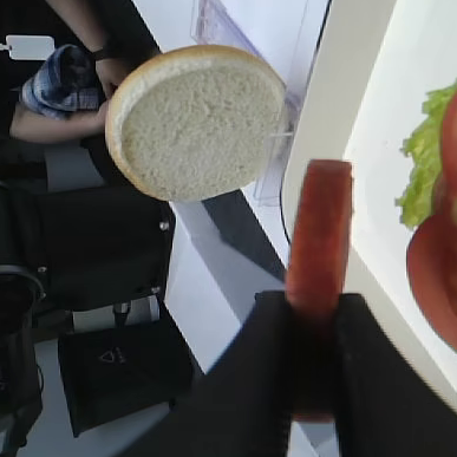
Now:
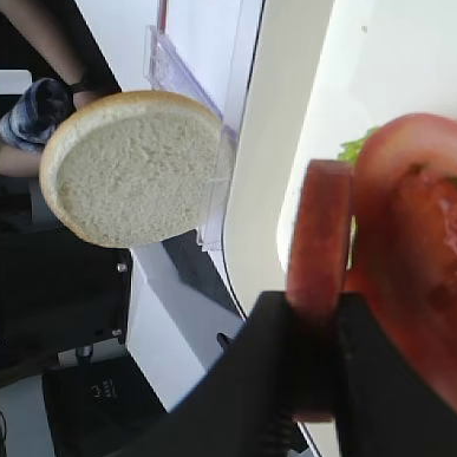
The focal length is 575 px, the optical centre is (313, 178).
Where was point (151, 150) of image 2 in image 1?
[213, 104]
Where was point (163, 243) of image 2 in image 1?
[205, 204]
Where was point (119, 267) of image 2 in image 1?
[162, 225]
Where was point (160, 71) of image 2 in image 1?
[208, 31]
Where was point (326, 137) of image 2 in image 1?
[395, 93]
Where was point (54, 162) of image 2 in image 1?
[122, 112]
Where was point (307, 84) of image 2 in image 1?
[377, 39]
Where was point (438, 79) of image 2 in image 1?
out of view
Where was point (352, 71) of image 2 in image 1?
[428, 25]
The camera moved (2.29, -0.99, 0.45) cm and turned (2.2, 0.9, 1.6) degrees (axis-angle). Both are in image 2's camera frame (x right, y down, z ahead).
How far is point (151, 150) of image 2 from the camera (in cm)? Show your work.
Same point in image 1: (213, 104)
Lens distortion: small
Without the rotation = (213, 104) rotated by (-2.2, -0.9, -1.6) degrees = (202, 129)
Disparity in x = 202 − 151 = 51 px
Pixels from centre = 202 − 313 = -111 px
Depth = (focal length × move right − pixels from centre × move ahead) / disparity = (575 × 2.29 − (-111) × 0.45) / 51 = (1316.75 − (-49.95)) / 51 = 1366.7 / 51 = 26.8 cm
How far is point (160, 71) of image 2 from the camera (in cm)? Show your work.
Same point in image 1: (208, 31)
Lens distortion: small
Without the rotation = (208, 31) rotated by (-2.2, -0.9, -1.6) degrees = (196, 57)
Disparity in x = 196 − 160 = 36 px
Pixels from centre = 196 − 313 = -117 px
Depth = (focal length × move right − pixels from centre × move ahead) / disparity = (575 × 2.29 − (-117) × 0.45) / 36 = (1316.75 − (-52.65)) / 36 = 1369.4 / 36 = 38.0 cm
